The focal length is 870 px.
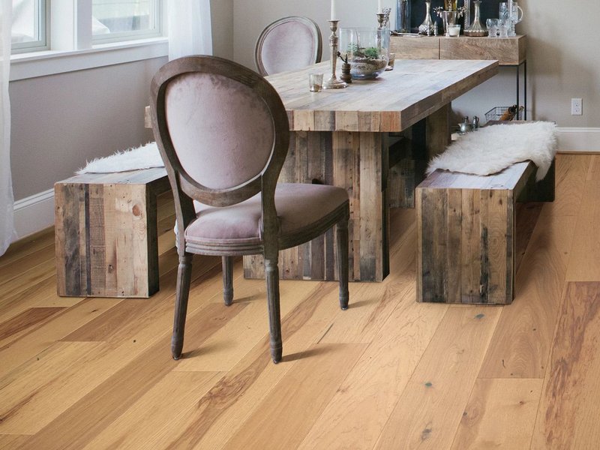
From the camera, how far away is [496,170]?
322 cm

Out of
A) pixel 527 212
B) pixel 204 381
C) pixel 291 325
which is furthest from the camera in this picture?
pixel 527 212

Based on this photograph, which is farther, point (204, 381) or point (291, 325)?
point (291, 325)

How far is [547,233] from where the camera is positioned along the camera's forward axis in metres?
3.88

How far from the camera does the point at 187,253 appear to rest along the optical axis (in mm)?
2590

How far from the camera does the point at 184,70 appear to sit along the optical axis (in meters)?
2.34

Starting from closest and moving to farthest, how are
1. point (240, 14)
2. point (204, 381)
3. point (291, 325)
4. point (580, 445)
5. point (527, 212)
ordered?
point (580, 445) < point (204, 381) < point (291, 325) < point (527, 212) < point (240, 14)

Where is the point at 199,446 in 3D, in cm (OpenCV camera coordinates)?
(-24, 52, 204)

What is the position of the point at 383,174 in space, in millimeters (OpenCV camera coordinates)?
(311, -188, 3229)

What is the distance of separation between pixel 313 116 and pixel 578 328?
1.08m

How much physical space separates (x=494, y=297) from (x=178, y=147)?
4.03 feet

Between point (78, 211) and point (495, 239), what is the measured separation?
1.48m

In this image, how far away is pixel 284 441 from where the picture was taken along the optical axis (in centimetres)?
206

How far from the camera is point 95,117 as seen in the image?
4605mm

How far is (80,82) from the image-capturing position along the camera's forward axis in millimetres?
4434

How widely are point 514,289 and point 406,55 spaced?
284 centimetres

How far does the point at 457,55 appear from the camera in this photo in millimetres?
5523

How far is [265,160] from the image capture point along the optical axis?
242cm

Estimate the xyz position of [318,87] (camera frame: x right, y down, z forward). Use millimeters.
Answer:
(72, -536, 3385)

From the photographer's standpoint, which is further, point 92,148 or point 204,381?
point 92,148

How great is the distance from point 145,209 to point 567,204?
2302 millimetres

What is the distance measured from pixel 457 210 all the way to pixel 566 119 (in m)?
3.15
